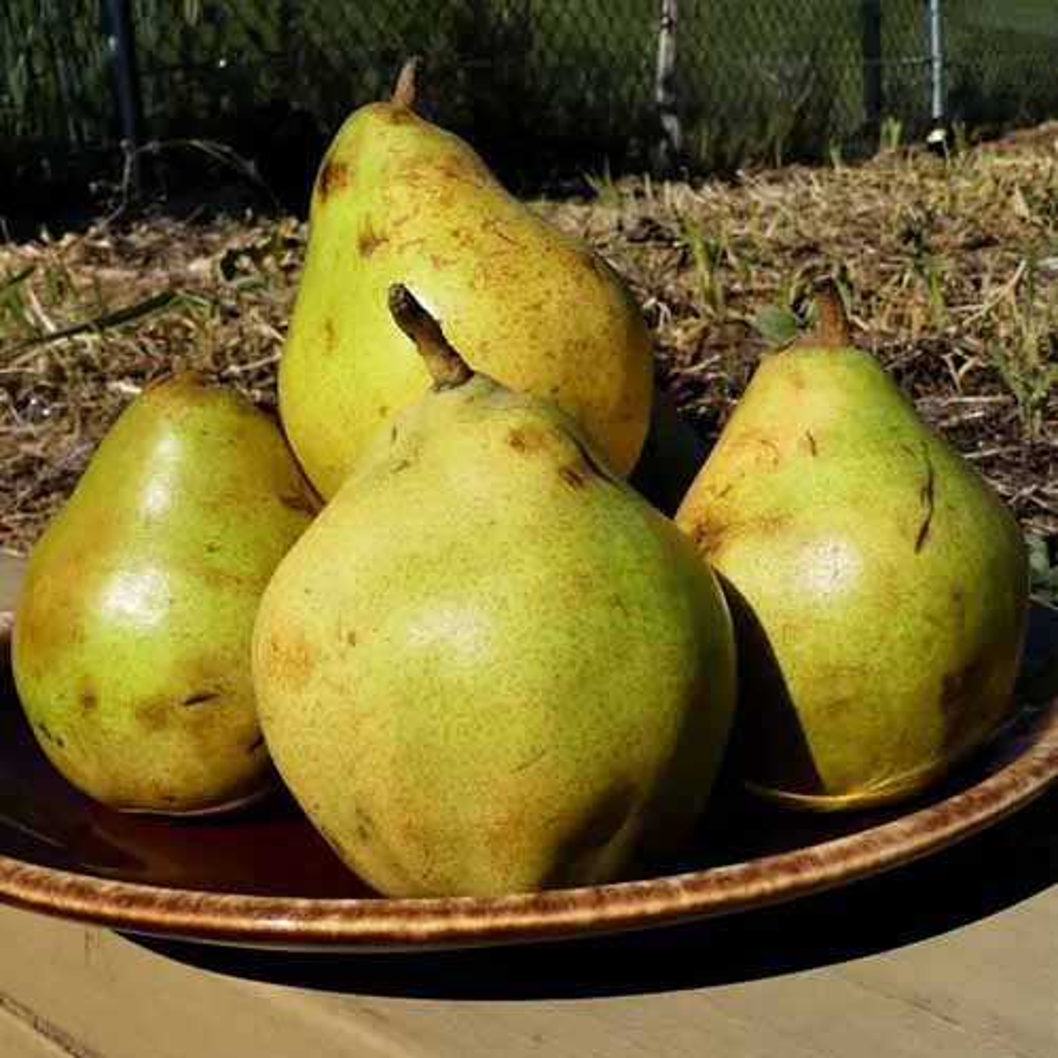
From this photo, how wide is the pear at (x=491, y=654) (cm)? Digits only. 7.6
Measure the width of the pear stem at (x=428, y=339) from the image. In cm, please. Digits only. 0.5
